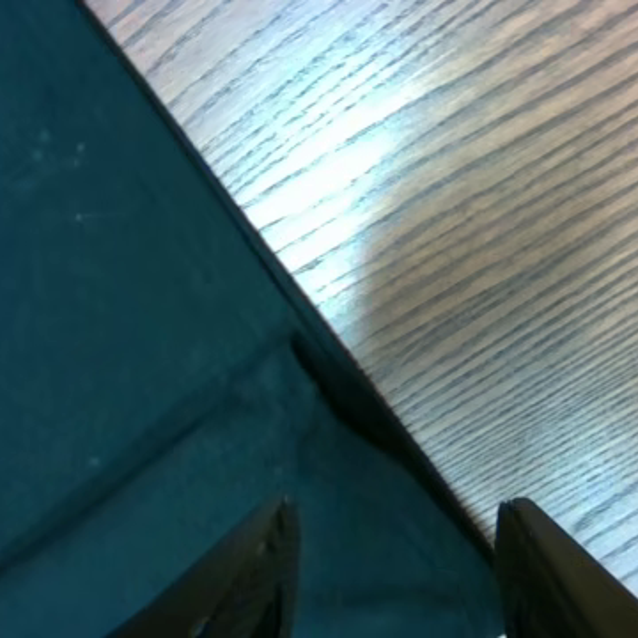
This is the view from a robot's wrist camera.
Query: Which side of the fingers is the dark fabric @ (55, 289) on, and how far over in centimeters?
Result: 12.0 centimeters left or so.
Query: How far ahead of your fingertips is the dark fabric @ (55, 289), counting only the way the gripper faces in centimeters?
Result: 11.4 centimeters from the fingertips.
